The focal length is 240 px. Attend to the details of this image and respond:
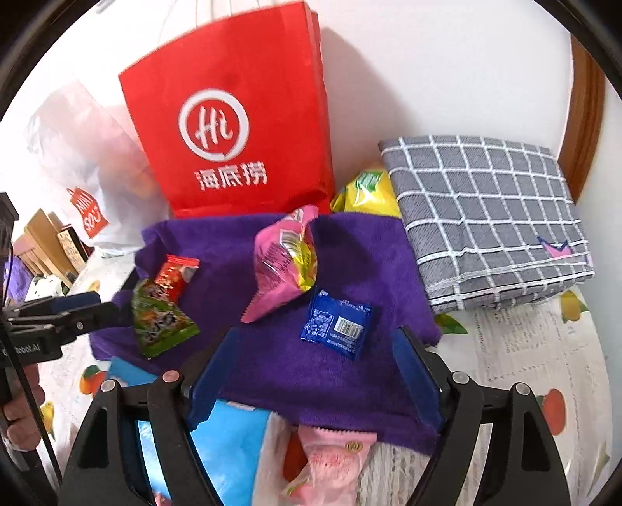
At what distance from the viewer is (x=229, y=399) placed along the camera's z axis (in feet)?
0.449

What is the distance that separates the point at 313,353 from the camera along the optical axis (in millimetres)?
195

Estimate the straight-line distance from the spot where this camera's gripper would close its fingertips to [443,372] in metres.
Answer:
0.073

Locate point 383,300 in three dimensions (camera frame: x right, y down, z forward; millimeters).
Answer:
(64, 33, 219)

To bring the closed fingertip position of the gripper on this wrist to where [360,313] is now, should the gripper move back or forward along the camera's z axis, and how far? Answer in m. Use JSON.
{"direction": "forward", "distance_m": 0.070}

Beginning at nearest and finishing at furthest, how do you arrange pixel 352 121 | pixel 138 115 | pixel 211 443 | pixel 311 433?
pixel 211 443, pixel 311 433, pixel 138 115, pixel 352 121

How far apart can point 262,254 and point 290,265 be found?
0.027 meters

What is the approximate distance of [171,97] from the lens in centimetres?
17.3

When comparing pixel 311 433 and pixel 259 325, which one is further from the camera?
pixel 259 325

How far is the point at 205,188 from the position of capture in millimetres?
269

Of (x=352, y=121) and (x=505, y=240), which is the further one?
(x=352, y=121)

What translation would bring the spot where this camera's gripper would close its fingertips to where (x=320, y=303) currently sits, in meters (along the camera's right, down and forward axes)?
(0.003, -0.003, 0.075)

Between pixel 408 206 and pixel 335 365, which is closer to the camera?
pixel 335 365

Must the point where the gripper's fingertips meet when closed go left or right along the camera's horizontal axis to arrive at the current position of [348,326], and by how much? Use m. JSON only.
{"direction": "right", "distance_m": 0.026}

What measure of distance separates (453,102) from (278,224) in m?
0.309

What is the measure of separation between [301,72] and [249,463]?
0.292 meters

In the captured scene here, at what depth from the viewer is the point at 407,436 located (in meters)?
0.119

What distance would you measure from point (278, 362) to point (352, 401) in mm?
71

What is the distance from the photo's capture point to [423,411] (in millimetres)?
68

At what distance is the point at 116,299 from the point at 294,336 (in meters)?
0.222

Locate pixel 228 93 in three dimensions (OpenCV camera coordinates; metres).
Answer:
(-0.085, -0.165, 0.177)

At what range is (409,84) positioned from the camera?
0.794 feet

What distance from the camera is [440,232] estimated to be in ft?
0.712

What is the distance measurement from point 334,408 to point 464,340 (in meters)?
0.133

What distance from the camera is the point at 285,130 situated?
8.22 inches

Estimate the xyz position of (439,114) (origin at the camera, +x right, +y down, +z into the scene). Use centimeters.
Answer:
(18.0, -22.0, 26.6)

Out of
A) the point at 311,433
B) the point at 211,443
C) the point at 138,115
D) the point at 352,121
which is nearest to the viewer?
the point at 211,443
